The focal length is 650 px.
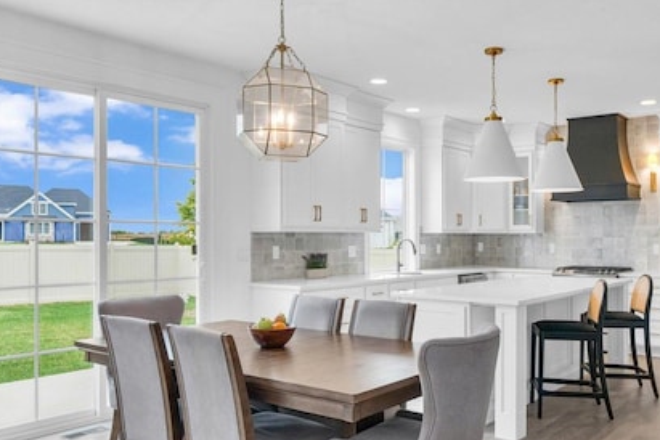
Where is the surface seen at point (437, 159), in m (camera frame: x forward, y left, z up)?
(7.19, -1.20, 0.67)

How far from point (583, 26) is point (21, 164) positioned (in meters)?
3.51

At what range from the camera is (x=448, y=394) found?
2.17 metres

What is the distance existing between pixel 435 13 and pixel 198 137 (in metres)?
2.14

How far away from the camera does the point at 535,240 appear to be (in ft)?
25.2

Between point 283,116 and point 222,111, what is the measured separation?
2283 millimetres

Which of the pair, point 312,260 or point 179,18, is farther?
point 312,260

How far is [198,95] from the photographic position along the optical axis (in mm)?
5007

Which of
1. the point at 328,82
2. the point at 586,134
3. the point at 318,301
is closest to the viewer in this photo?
the point at 318,301

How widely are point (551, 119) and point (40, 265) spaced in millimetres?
5336

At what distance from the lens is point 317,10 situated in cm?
379

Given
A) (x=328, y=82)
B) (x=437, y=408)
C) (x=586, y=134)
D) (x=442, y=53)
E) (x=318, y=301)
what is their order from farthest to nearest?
(x=586, y=134)
(x=328, y=82)
(x=442, y=53)
(x=318, y=301)
(x=437, y=408)

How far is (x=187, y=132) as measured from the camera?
16.5ft

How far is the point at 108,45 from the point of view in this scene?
4.46m

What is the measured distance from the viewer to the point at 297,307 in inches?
150

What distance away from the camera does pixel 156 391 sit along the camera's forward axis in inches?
107

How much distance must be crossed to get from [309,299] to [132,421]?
1.20 metres

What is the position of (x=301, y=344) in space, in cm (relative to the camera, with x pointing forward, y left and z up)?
(317, 13, -60)

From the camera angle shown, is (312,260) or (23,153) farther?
(312,260)

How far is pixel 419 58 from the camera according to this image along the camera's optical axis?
4745 mm

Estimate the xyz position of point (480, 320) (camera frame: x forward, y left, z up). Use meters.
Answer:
(4.13, -0.98, -0.65)

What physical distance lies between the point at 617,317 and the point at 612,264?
102 inches

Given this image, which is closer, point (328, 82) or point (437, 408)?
point (437, 408)
